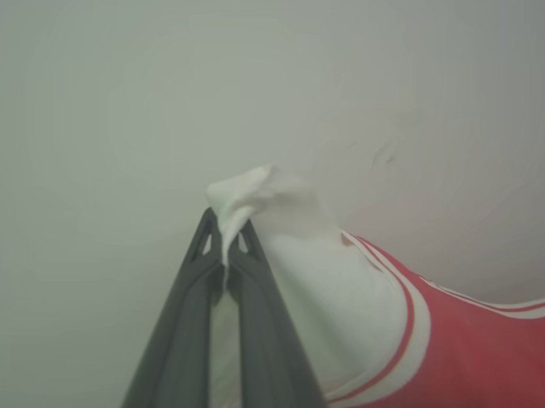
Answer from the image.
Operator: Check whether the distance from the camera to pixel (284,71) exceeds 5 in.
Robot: Yes
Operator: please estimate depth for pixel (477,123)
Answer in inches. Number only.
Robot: 9.6
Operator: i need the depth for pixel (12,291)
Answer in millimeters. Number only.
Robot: 234
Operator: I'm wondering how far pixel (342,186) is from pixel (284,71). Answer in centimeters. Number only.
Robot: 9.9
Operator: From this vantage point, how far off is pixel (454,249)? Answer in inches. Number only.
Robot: 10.8
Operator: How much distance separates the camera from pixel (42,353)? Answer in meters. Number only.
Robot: 0.257
